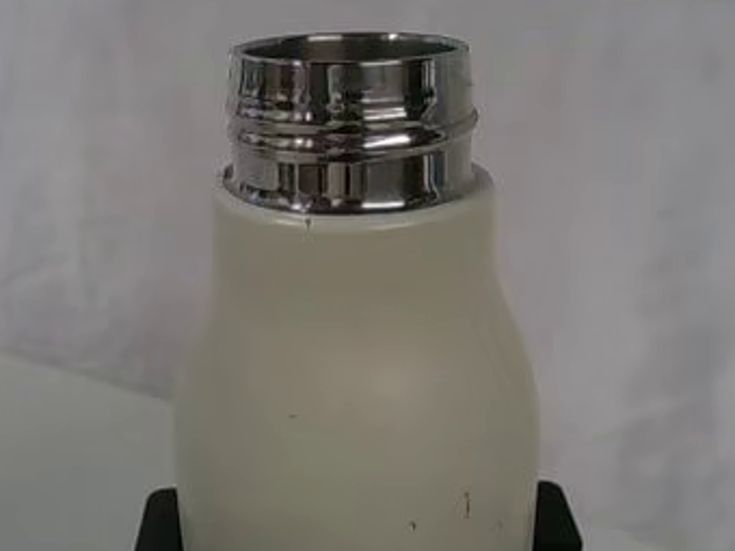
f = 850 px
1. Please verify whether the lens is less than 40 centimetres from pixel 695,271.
no
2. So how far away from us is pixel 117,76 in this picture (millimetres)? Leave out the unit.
554
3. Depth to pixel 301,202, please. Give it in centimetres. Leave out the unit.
13.0
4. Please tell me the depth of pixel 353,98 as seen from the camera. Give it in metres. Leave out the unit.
0.126
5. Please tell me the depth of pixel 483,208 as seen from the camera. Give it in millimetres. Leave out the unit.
140
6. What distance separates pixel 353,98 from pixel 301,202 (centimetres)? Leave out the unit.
1.8
